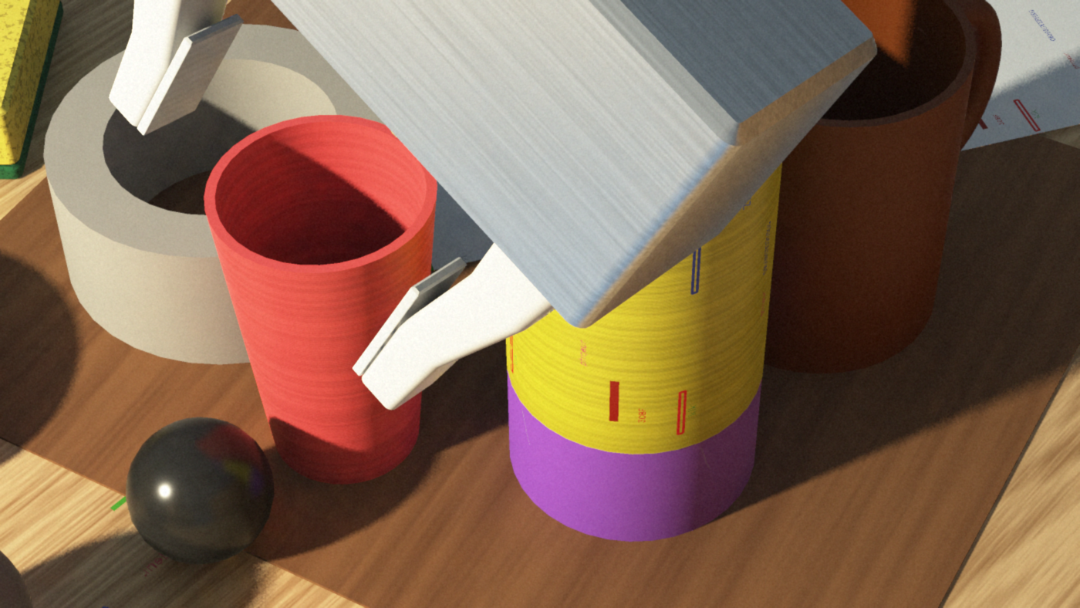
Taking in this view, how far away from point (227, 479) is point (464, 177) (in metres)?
0.273

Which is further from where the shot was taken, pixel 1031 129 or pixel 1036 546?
pixel 1031 129

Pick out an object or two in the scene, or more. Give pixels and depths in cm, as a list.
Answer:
- ball [200,491]: 62.9 cm

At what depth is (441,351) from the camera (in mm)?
425

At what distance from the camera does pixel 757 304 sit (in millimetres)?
616

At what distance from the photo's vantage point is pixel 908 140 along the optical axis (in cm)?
64.3

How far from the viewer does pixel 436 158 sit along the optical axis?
15.01 inches

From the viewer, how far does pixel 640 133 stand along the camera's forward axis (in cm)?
35.1

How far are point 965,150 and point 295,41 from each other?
236 mm

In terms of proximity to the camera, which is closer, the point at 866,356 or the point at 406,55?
the point at 406,55

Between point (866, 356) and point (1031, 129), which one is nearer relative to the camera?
point (866, 356)

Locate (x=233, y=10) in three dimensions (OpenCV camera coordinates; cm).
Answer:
(-11.6, -11.1, 84.1)

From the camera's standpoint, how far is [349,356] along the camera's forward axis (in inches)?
24.81

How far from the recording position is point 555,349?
2.016 feet

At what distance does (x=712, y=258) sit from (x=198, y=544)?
171mm

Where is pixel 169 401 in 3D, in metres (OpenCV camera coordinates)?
(-0.117, 0.031, 0.703)

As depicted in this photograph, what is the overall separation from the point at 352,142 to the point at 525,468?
0.110 metres

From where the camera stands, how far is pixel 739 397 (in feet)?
2.088
